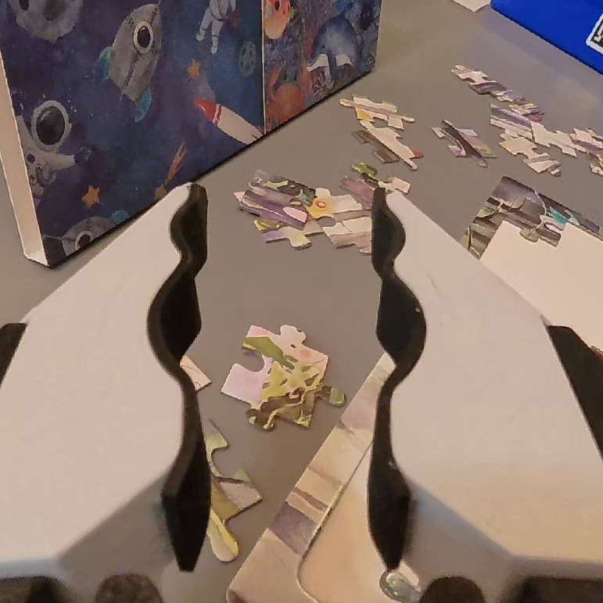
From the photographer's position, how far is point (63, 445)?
7.6 cm

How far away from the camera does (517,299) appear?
0.328 feet

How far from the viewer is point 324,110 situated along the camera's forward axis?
375 mm

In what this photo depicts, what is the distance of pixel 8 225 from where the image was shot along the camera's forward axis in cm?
23.9

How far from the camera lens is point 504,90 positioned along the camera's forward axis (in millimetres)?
486

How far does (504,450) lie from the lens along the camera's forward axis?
3.00 inches
